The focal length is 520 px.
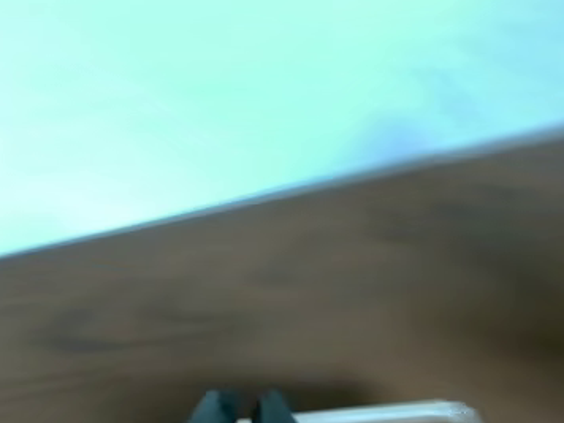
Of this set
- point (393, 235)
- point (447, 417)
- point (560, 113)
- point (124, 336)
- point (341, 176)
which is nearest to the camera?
point (447, 417)

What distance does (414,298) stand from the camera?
1.584 feet

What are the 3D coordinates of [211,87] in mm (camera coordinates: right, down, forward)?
(-62, -106, 447)

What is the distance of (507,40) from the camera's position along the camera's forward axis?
57.2 cm

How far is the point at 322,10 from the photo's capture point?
0.45 meters

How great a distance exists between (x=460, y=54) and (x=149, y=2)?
33.2 centimetres

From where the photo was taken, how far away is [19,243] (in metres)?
0.46

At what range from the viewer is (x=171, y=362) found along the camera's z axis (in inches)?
15.94

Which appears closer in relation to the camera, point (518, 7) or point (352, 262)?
point (352, 262)

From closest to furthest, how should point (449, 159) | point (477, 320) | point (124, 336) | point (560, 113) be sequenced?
point (124, 336), point (477, 320), point (449, 159), point (560, 113)

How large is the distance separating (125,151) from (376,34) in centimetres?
25.3

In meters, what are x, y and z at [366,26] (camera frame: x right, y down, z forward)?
(0.075, -0.166, 0.479)

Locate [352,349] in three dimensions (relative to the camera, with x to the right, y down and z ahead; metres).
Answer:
(0.058, 0.116, 0.433)

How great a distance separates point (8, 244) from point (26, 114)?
14.0 cm

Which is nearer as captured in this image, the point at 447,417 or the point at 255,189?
the point at 447,417

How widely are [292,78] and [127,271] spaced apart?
23.4 centimetres

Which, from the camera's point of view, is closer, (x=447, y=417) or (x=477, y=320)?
(x=447, y=417)

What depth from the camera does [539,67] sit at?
62.2 cm

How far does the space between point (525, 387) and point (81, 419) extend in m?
0.35

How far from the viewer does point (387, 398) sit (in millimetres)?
404

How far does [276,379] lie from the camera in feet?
1.33

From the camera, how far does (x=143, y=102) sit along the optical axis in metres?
0.42

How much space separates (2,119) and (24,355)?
0.615 ft
